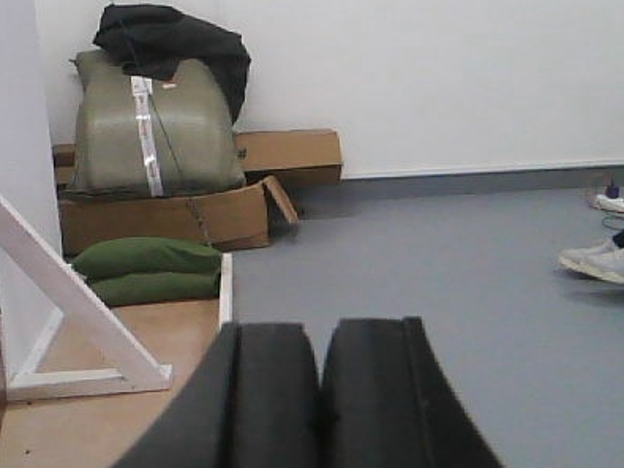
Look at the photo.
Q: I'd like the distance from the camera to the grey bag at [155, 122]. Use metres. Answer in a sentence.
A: In this image, the depth of the grey bag at [155, 122] is roughly 2.848 m.
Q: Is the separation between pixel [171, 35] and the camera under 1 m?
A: No.
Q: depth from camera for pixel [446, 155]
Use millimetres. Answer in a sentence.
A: Pixel [446, 155] sits 3535 mm from the camera.
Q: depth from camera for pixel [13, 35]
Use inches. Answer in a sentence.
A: From where the picture was taken, pixel [13, 35] is about 82.7 in away.
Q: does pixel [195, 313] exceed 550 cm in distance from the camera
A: No.
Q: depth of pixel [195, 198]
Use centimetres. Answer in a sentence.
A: The distance between the lens and pixel [195, 198] is 287.4 cm.
